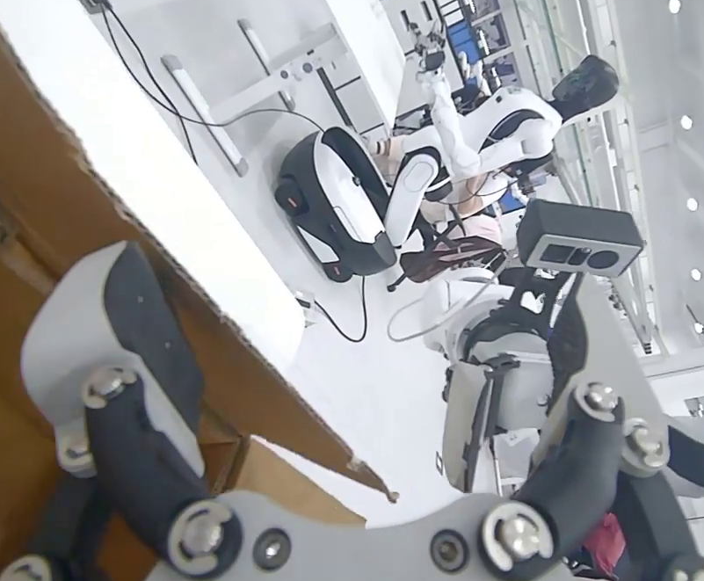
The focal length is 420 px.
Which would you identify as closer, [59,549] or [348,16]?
[59,549]

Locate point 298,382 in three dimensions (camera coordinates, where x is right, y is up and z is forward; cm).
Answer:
(-21.3, -37.0, 173.3)

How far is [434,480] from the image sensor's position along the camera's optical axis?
2.685 metres

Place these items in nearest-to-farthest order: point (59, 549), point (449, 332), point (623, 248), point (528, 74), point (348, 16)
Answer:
1. point (59, 549)
2. point (623, 248)
3. point (449, 332)
4. point (348, 16)
5. point (528, 74)

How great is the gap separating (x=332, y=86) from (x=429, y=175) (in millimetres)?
1433

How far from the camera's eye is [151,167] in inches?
18.18

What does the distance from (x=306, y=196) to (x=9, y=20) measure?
4.785 feet

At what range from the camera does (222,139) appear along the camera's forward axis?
1.607 m

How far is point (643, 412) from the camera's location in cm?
8.4

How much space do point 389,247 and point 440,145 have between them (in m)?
0.535

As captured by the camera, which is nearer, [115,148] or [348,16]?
[115,148]

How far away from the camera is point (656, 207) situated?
616.1 cm

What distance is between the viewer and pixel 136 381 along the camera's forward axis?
0.080 metres

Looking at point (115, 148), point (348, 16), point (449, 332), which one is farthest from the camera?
point (348, 16)

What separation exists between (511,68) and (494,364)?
22.712 ft

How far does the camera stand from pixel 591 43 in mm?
5466

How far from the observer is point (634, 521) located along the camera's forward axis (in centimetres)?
7.5

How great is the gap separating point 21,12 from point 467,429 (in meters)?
0.509

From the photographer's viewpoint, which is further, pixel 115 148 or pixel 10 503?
pixel 115 148

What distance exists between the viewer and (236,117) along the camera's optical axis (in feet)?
5.248

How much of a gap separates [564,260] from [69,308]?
257mm

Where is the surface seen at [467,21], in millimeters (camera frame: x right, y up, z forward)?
(1331, 3114, 4533)

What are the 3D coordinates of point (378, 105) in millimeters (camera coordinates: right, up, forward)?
(88, 612, 1341)
